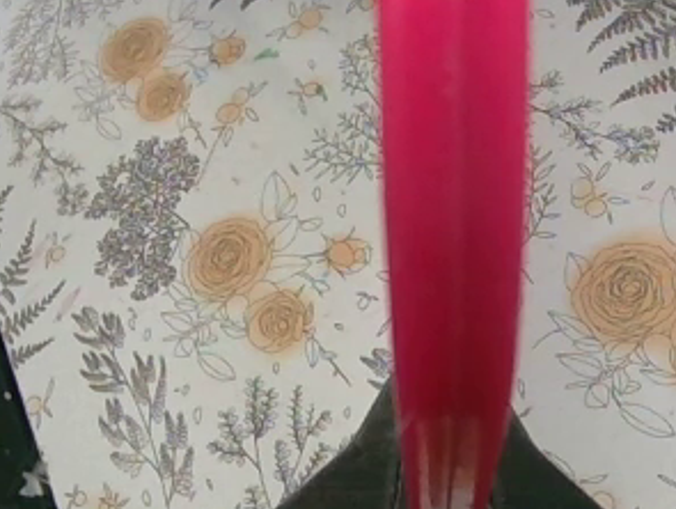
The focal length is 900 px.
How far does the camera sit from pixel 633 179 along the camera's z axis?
336mm

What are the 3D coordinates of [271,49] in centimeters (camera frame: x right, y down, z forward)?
(-3.0, -9.8, 44.1)

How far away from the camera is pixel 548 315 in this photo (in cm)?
32.6

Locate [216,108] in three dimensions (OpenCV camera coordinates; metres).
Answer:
(-0.056, -0.068, 0.437)

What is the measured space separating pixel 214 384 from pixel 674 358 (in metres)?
0.18

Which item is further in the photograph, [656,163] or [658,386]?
[656,163]

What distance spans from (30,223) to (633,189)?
282 mm

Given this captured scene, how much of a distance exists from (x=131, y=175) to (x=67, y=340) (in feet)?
0.27

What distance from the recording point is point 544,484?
0.310 feet

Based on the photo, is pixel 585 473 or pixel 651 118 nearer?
pixel 585 473

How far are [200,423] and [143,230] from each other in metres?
0.10

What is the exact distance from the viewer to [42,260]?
0.44 m

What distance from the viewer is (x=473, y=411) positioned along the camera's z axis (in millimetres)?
67

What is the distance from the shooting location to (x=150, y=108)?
455mm

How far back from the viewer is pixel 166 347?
0.39m

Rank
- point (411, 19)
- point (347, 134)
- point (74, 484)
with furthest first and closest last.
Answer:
point (347, 134) → point (74, 484) → point (411, 19)

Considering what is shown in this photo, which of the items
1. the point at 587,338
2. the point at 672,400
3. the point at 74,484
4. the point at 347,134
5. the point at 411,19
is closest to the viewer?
the point at 411,19

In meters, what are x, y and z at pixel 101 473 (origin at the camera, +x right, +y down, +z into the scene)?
(-0.093, 0.088, 0.372)

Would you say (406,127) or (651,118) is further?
(651,118)

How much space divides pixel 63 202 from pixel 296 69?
128 millimetres

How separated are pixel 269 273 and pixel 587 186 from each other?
0.445 ft

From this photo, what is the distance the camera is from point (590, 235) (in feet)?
1.09

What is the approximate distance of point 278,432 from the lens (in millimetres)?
349
